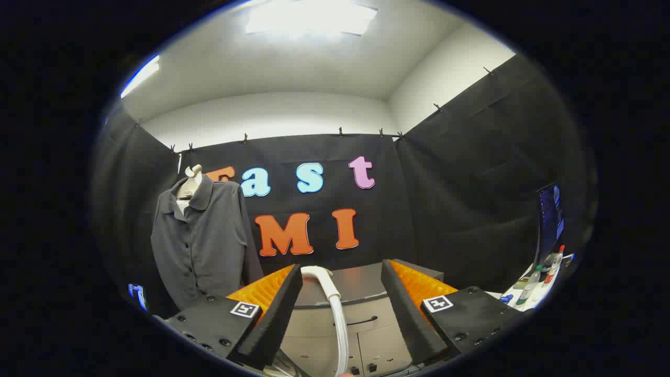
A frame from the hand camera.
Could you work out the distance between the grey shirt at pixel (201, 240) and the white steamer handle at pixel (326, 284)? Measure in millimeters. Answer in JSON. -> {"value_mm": 426}
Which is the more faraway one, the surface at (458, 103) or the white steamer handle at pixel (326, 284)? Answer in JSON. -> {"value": "surface at (458, 103)"}
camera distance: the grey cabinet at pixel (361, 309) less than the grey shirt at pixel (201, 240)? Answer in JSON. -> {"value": true}
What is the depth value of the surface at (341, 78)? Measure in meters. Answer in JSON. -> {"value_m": 2.029}
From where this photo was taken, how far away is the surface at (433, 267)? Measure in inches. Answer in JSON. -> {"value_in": 42.2}
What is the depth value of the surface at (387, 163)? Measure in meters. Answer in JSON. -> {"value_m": 1.434}
